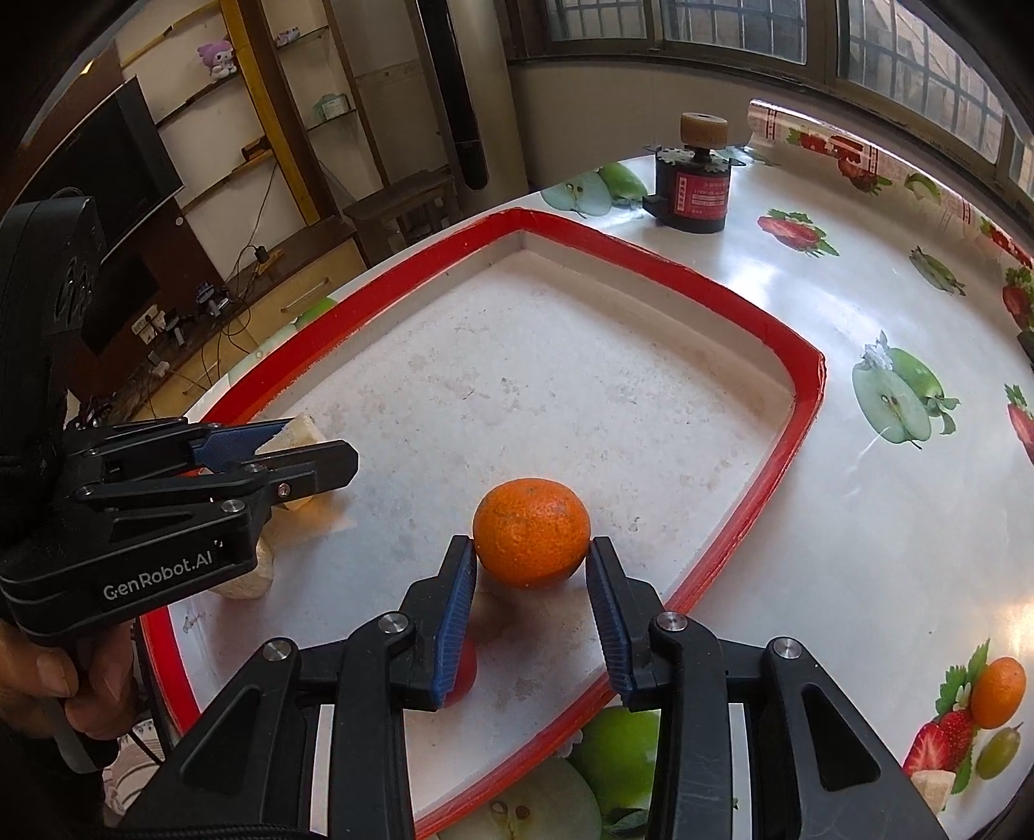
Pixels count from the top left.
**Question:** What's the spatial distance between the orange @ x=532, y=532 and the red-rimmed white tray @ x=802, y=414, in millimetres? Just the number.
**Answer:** 114

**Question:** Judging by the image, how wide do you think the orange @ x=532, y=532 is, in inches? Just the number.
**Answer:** 1.3

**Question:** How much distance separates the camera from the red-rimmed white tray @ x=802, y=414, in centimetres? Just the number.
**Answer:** 12.9

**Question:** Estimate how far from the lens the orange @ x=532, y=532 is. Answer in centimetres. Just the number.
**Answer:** 10.6

